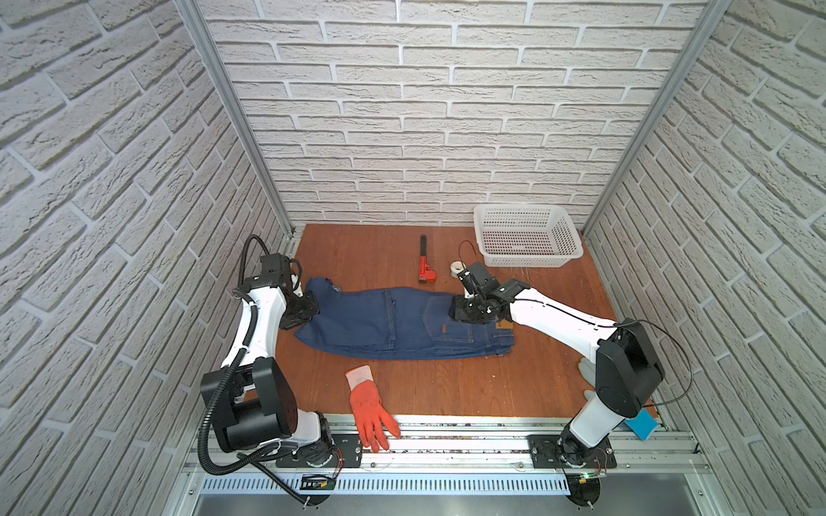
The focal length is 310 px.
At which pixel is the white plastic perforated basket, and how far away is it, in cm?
(542, 235), 124.0 cm
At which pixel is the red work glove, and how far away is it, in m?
(372, 420), 0.783 m
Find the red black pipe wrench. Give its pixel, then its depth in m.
(426, 274), 1.091 m
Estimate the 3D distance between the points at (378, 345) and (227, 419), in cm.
51.9
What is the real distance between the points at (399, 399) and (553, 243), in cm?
80.4
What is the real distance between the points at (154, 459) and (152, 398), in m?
0.128
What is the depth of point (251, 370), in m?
0.446
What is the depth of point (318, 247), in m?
1.187
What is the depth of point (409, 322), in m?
0.974
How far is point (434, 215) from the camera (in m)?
1.233
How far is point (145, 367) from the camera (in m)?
0.619
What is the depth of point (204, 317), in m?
0.786
